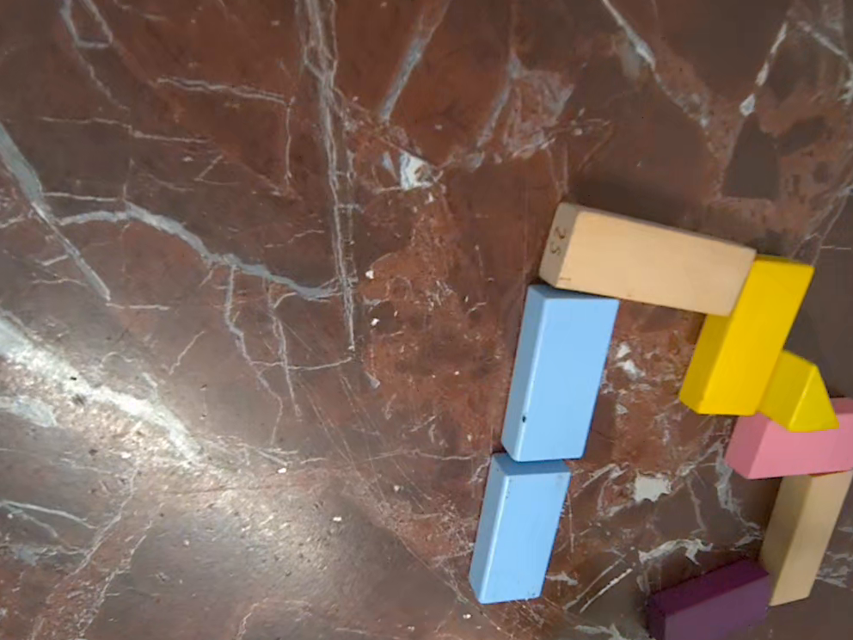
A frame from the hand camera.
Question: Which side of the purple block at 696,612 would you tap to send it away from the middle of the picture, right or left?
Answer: left

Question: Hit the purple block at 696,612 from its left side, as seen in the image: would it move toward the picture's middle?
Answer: no

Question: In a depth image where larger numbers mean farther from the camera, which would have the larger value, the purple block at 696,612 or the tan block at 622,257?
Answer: the purple block

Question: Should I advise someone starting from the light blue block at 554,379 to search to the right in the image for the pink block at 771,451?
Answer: yes

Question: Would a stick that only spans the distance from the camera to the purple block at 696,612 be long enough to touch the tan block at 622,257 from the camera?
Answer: yes

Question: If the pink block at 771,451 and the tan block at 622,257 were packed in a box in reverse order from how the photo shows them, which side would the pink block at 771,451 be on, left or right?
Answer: left

